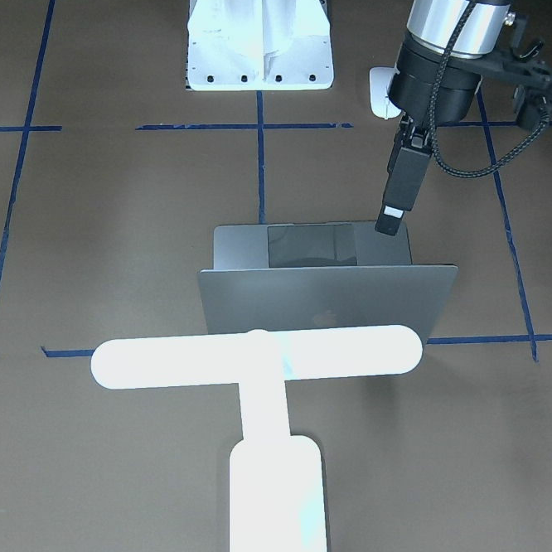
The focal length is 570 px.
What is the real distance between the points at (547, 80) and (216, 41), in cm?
73.8
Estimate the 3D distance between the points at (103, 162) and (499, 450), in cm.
76.0
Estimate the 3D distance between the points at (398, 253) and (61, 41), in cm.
73.6
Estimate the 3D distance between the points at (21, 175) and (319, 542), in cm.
72.4
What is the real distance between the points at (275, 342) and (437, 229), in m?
0.53
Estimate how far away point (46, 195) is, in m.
0.92
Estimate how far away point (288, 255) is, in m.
0.89
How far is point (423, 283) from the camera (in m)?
0.68
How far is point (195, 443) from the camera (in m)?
0.78
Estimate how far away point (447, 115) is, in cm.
49.0
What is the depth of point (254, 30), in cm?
97.7
